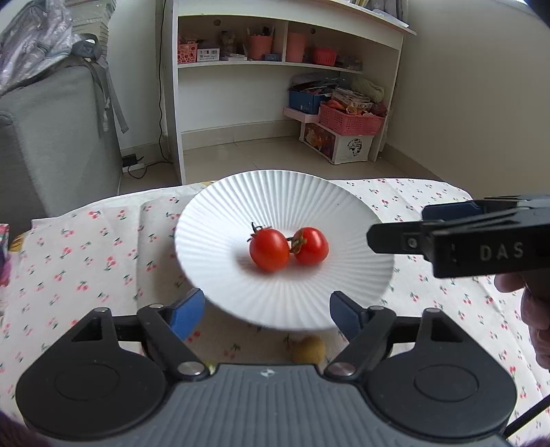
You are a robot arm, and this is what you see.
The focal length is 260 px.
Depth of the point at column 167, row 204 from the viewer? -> It's 312mm away.
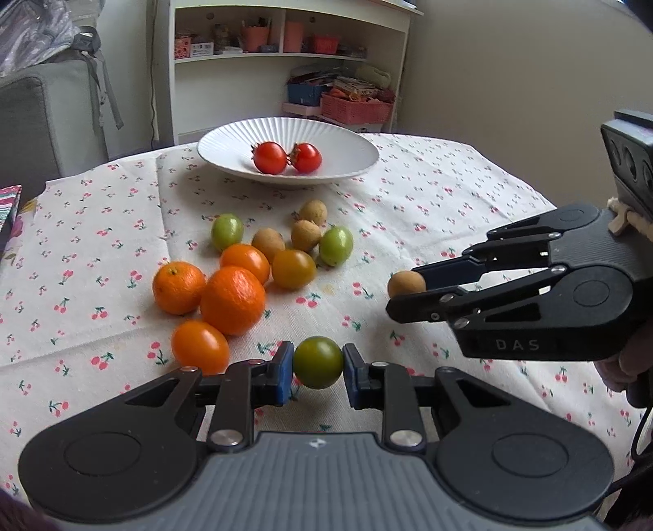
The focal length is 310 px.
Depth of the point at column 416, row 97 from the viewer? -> It's 1153mm away.
